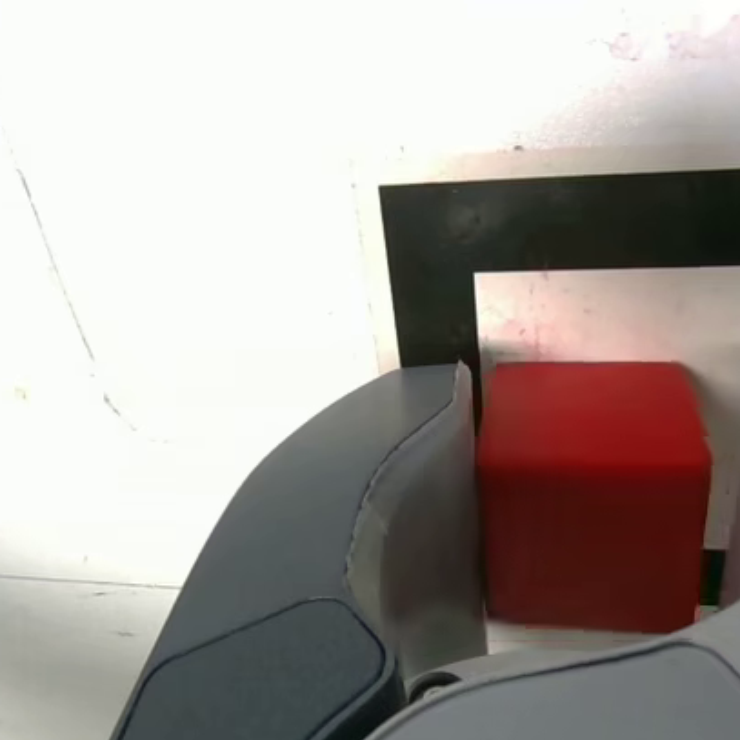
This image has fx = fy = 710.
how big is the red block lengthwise About 5.4 centimeters.
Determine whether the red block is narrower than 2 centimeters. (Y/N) N.
